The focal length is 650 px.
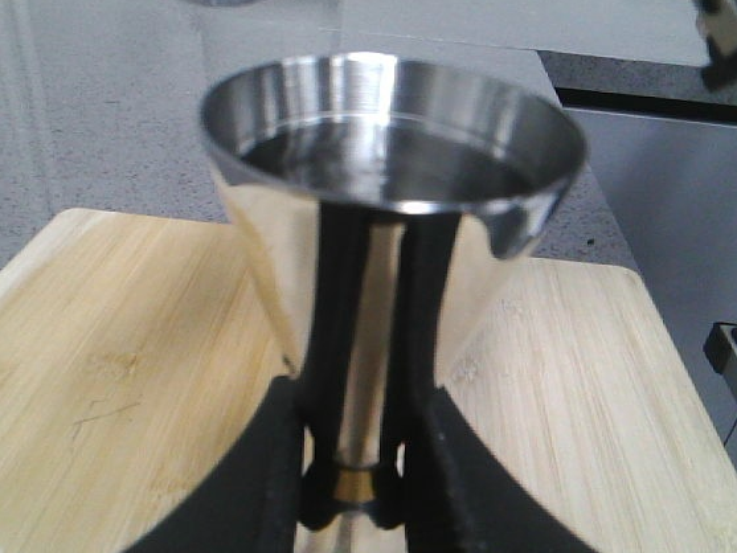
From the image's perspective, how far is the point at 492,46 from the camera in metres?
0.712

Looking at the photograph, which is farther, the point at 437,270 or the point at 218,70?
the point at 218,70

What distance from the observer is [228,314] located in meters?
0.262

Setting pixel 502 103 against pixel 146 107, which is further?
pixel 146 107

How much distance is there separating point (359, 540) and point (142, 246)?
0.189 m

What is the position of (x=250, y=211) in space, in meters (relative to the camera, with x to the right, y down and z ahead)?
(-0.012, -0.007, 0.068)

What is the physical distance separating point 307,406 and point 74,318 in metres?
0.193

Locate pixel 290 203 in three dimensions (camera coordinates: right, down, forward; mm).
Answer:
(-8, -7, 62)

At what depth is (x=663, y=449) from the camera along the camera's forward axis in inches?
8.78

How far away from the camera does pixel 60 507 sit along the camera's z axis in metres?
0.187

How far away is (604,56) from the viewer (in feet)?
2.358

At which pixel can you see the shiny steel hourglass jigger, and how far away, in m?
(392,214), 0.059 m

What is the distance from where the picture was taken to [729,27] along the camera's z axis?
11.3cm

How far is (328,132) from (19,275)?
0.738 ft

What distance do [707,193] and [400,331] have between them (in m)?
0.836

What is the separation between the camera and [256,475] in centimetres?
8.2

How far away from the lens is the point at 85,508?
0.188 m

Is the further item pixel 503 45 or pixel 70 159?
pixel 503 45
